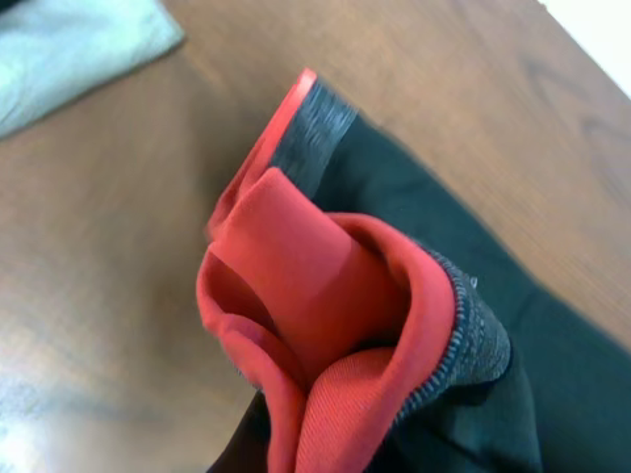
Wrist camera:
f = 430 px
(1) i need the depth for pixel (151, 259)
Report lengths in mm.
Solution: 236 millimetres
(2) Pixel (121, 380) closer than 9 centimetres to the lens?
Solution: no
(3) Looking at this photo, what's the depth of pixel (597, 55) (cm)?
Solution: 49.8 centimetres
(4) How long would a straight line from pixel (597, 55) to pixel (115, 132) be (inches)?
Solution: 20.9 inches
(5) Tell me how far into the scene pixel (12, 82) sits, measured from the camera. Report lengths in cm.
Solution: 19.6 centimetres
